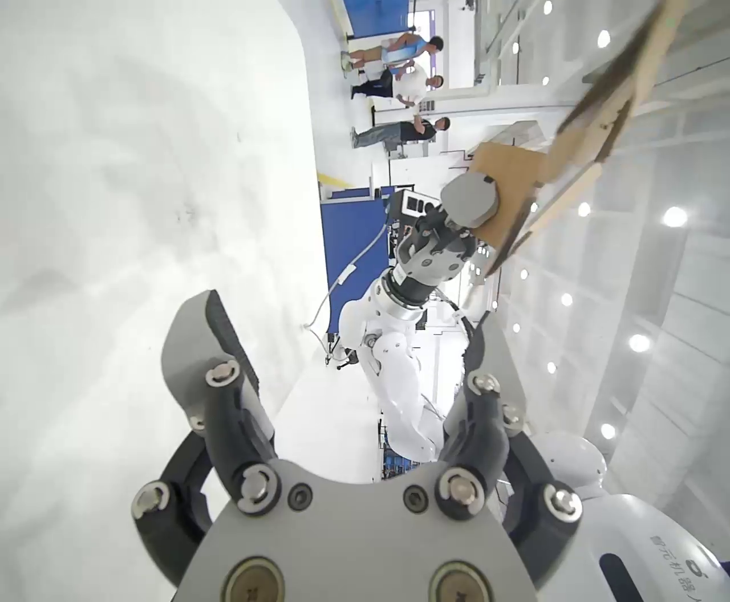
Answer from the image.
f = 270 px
Query: what depth is the surface at column 85, row 539 at
Result: around 13.9 cm
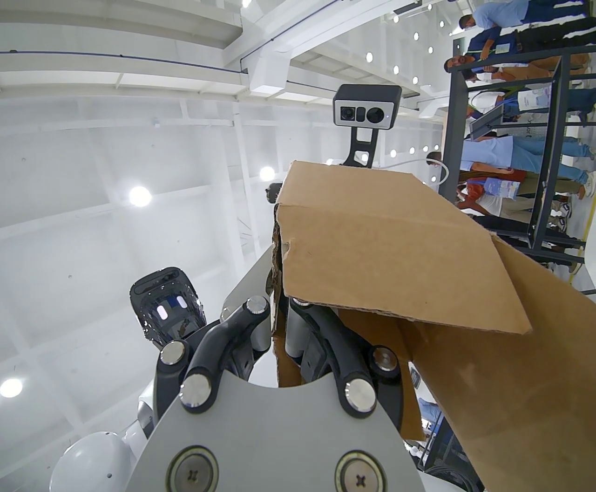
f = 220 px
Query: what depth is the carton located at column 382, row 260 at
Result: around 9.0 cm
